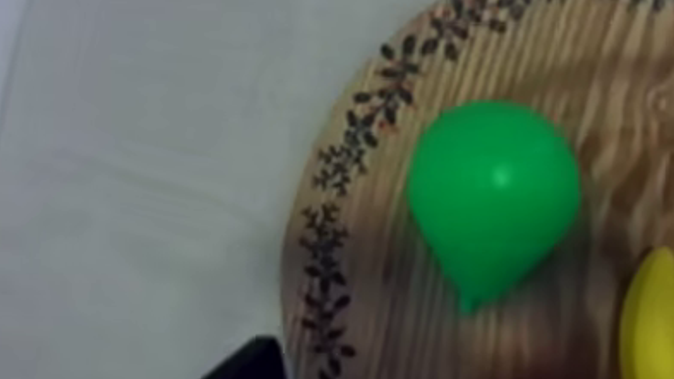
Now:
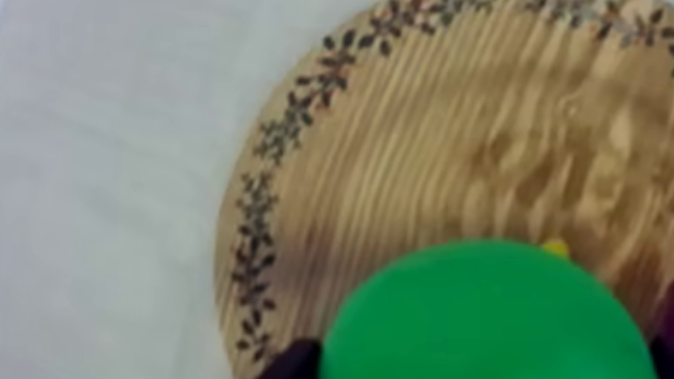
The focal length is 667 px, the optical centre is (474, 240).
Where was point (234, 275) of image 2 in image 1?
[304, 321]
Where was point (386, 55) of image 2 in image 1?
[454, 60]
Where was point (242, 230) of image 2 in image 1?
[309, 271]
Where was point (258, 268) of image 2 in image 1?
[331, 311]
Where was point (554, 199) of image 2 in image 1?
[654, 203]
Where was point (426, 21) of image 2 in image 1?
[494, 17]
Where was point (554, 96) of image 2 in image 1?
[643, 89]
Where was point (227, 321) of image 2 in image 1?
[301, 374]
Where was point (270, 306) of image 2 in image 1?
[349, 352]
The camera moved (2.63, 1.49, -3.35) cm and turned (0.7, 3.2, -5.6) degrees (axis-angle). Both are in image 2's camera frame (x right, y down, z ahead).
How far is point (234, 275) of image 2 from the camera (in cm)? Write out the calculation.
Match in image 1: (304, 321)
Lens distortion: too large to triangulate
Depth ~ 33.8 cm
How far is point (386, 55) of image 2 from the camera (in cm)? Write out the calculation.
Match in image 1: (454, 60)
Lens distortion: too large to triangulate
Depth ~ 33.0 cm
